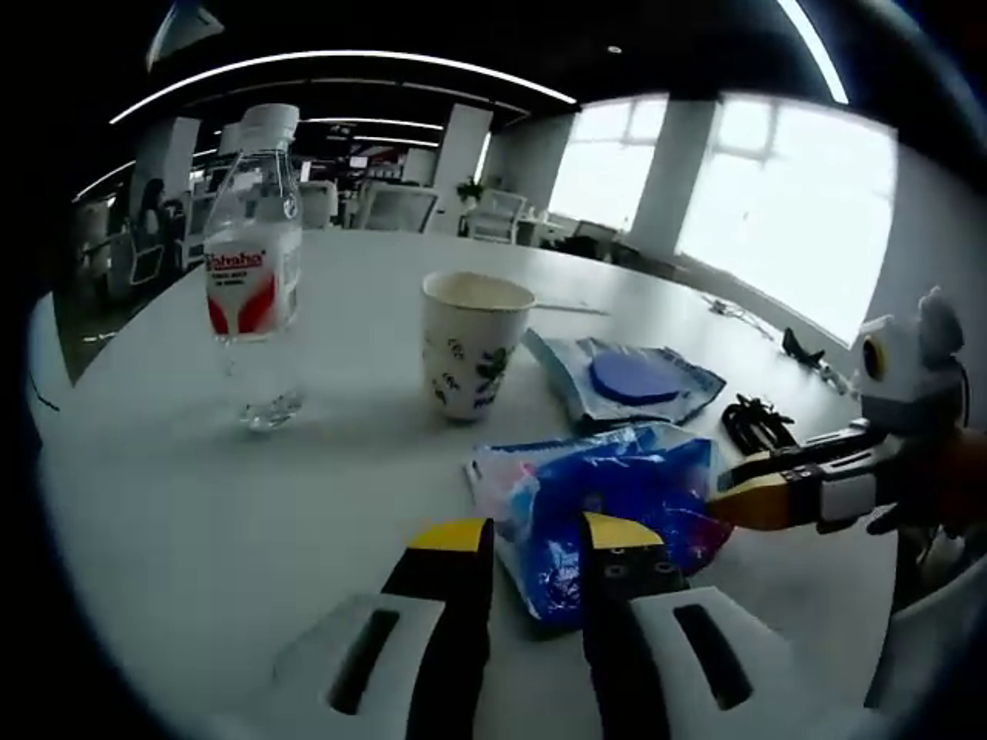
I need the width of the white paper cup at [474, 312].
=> around 53mm
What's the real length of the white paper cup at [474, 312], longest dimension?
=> around 95mm
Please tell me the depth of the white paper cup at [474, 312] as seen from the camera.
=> around 159mm
